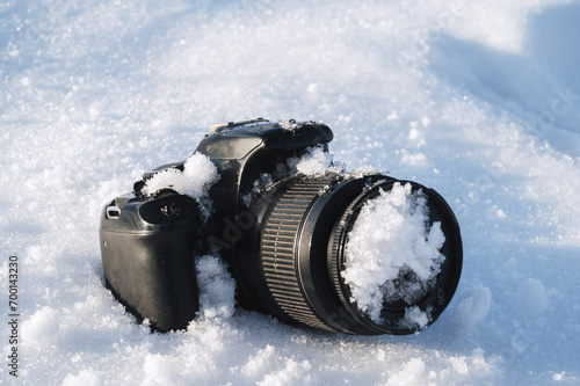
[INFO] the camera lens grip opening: 7.4 centimeters.
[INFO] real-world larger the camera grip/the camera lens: The camera lens.
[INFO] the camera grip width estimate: 4.7 centimeters.
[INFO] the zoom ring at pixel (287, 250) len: 6.7 centimeters.
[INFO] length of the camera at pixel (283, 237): 18.1 centimeters.
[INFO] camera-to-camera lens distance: 47.0 centimeters.
